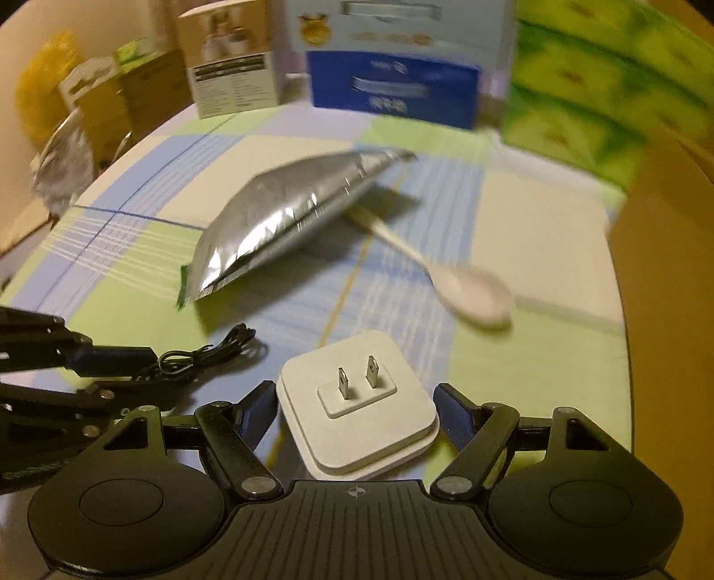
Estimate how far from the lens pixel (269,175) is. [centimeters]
Pixel (269,175) sits about 21.4 cm away.
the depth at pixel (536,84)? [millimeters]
It's 263 mm away.
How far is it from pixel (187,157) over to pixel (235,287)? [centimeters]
I'd say 24.3 cm.
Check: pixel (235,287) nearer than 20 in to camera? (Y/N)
Y
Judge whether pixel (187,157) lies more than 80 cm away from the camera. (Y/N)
N
